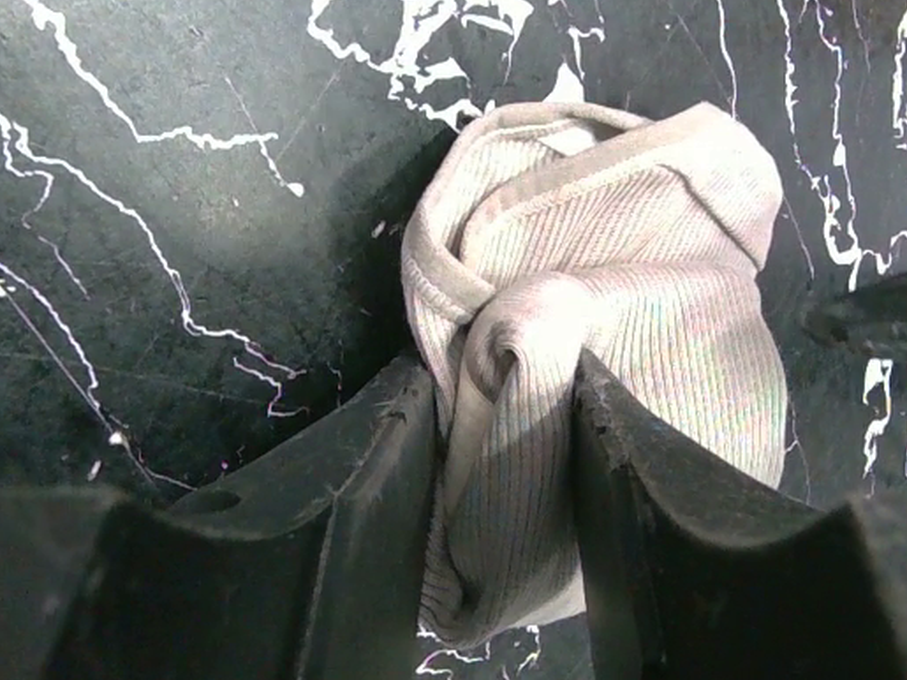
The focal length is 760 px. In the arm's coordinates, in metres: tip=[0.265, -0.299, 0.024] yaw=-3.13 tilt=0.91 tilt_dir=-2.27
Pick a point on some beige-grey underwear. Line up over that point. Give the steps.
Beige-grey underwear: pixel (606, 282)
Going straight down, the gripper lands at: (464, 345)
Gap right in the image ≈ 0.013 m
Gap up in the image ≈ 0.016 m
Image right, in the arm's axes = (cos(yaw), sin(yaw)) = (cos(-3.13), sin(-3.13)) = (-1.000, -0.012)
Image up, in the arm's axes = (-sin(yaw), cos(yaw)) = (0.012, -1.000)
Move = gap right × image right + gap up × image up = 0.013 × (-1.000, -0.012) + 0.016 × (0.012, -1.000) = (-0.013, -0.016) m
New position = tip + move = (0.265, -0.299) + (-0.013, -0.016) = (0.252, -0.315) m
Distance to move = √((-0.013)² + (-0.016)²) = 0.021 m
Lined up to begin with (within 0.02 m)? 0.021 ≥ 0.02, so no
